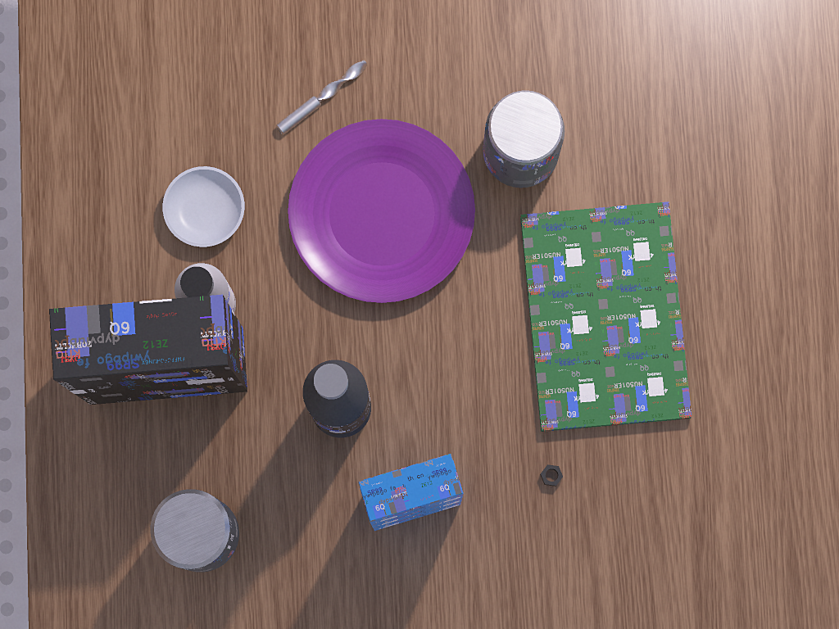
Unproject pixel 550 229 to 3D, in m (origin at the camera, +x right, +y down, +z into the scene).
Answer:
(0.129, -0.084, 2.158)

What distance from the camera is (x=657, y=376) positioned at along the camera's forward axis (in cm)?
213.6

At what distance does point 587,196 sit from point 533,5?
8.05 inches

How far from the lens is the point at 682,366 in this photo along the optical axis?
2.137m

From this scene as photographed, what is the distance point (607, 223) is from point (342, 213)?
263 mm

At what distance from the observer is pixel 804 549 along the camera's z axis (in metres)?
2.125

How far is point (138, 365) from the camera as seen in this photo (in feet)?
6.349

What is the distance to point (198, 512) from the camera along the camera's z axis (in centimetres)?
202.3

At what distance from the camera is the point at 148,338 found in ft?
6.360

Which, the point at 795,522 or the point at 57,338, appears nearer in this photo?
the point at 57,338

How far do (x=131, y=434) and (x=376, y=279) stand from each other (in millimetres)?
285

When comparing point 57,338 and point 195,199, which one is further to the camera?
point 195,199

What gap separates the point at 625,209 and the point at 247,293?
1.261 ft

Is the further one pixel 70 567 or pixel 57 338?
pixel 70 567

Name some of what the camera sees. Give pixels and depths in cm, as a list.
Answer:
- nut (556, 470): 212.7 cm
- can (194, 531): 202.0 cm

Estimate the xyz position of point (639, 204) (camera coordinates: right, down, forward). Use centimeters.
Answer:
(21.8, -10.9, 216.1)

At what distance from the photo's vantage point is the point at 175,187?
2.166 metres

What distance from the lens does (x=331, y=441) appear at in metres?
2.142
